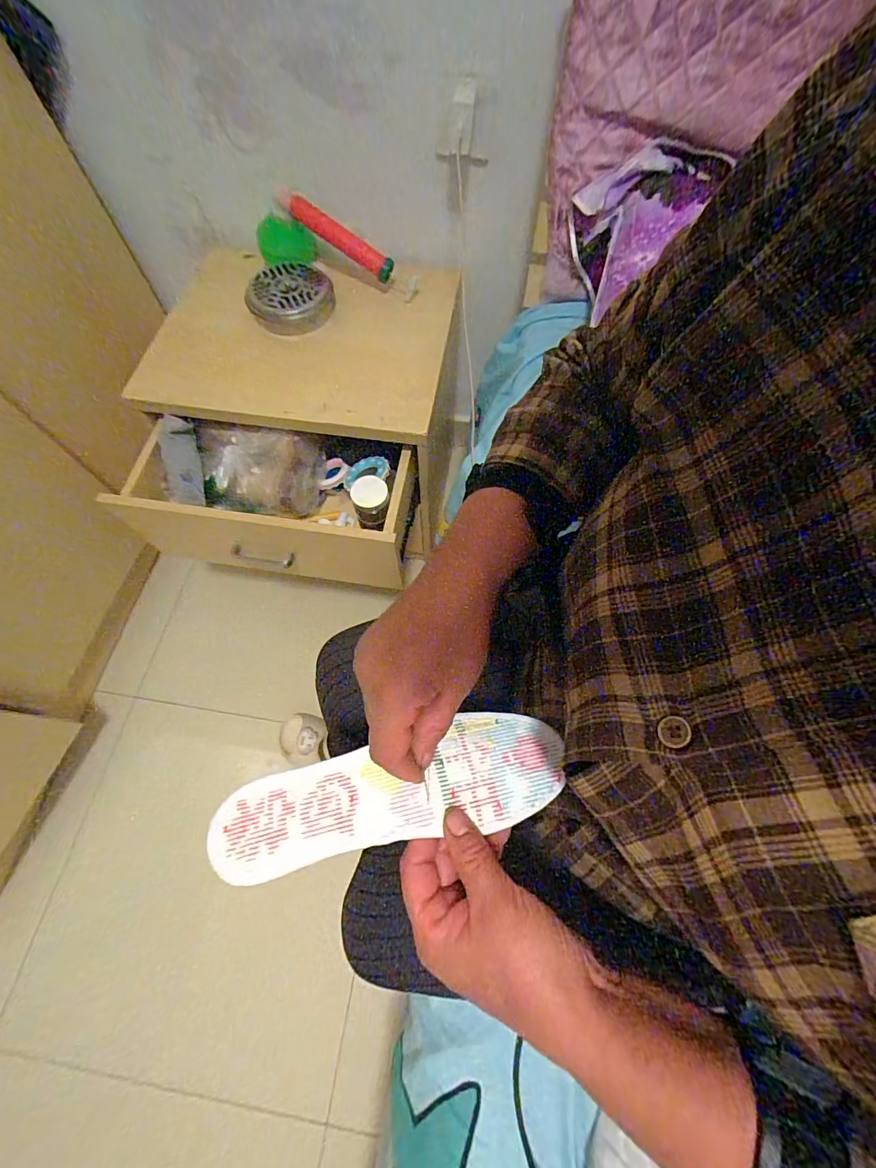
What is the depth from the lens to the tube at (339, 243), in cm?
76.1
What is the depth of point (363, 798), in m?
0.260
